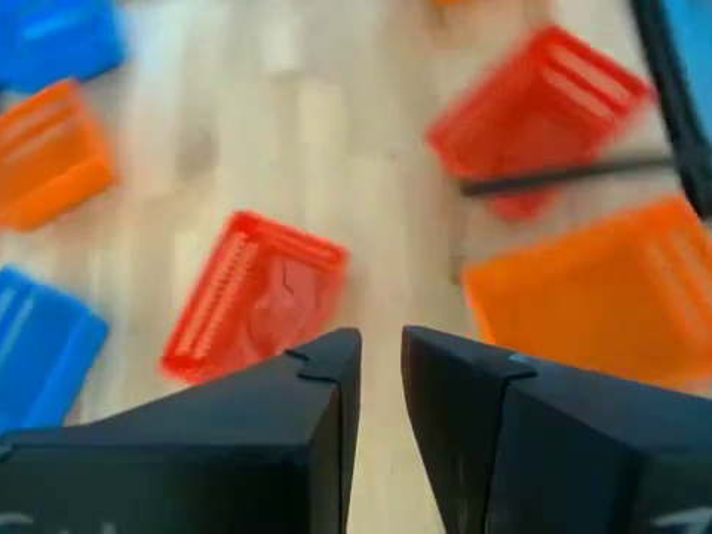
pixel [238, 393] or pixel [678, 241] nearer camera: Pixel [238, 393].
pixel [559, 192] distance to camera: 0.447 m.
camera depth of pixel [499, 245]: 0.445 m.
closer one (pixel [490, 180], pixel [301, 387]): Pixel [301, 387].
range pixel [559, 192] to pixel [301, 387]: 0.438 m.
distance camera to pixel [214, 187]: 0.503 m.
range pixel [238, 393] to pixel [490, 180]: 0.433 m.
